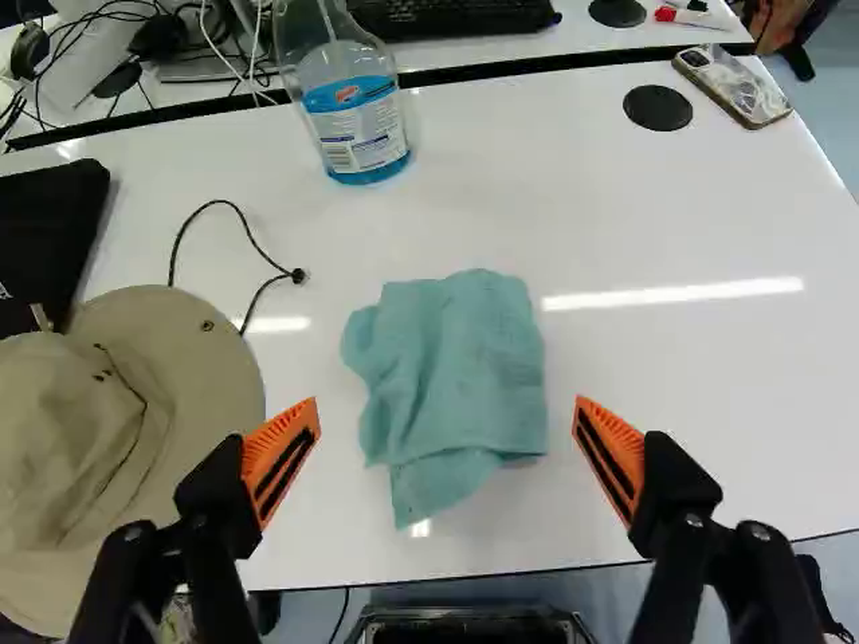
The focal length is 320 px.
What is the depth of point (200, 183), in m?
0.426
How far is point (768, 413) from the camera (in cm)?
28.6
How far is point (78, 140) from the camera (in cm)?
47.4
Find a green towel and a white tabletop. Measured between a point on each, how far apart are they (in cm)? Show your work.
Green towel: pixel (451, 354), depth ≈ 27.8 cm
White tabletop: pixel (710, 404), depth ≈ 29.3 cm
Difference across the image ≈ 24.4 cm
Depth difference = 29.3 - 27.8 = 1.5 cm
Distance = √(difference across the image² + depth difference²) = √(24.4² + 1.5²) = 24.4 cm
